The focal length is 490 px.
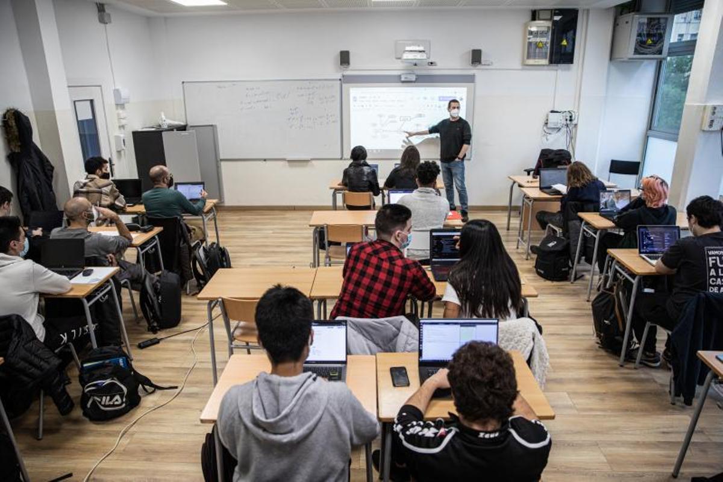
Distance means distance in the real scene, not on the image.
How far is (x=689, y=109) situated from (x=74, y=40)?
23.1ft

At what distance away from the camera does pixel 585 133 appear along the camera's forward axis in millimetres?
7801

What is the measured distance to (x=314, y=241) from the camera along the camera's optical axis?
5324 mm

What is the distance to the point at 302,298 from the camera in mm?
1685

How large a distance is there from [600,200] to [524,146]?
301 centimetres

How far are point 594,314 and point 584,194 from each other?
1656 mm

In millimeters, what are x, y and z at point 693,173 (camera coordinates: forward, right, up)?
(5164, 3496, 707)

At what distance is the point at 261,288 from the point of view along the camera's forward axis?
3391mm

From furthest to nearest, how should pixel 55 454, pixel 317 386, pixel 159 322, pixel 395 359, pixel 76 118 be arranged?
pixel 76 118 > pixel 159 322 > pixel 55 454 > pixel 395 359 > pixel 317 386

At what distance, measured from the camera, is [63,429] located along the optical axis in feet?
10.3

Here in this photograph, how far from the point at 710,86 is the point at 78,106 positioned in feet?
23.2

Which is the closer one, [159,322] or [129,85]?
[159,322]

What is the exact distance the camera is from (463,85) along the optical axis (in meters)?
7.68

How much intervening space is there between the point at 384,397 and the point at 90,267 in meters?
2.75

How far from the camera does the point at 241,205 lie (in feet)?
28.0

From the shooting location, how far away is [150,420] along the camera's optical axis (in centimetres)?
321

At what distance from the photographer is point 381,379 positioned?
89.2 inches

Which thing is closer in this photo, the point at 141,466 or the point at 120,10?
the point at 141,466

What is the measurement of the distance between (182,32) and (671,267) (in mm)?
7537

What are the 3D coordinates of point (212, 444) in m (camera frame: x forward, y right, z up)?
(2.25, -0.68, -0.93)

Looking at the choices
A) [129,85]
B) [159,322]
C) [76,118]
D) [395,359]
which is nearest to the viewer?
[395,359]

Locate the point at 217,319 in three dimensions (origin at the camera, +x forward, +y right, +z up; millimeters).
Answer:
(4613, -1351, -739)

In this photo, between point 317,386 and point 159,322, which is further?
point 159,322
